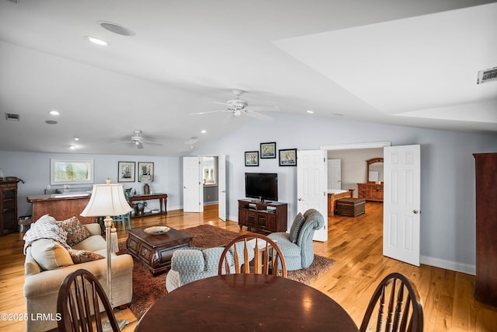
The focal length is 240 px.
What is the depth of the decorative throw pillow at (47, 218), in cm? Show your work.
Endpoints: (35, 221), (56, 222)
Actual size ≈ 32.1 cm
Apparent size = √((56 − 35)² + (222 − 221)²) = 21 px
Distance = focal length × actual size / apparent size = 240 × 32.1 / 21 = 366.9 cm
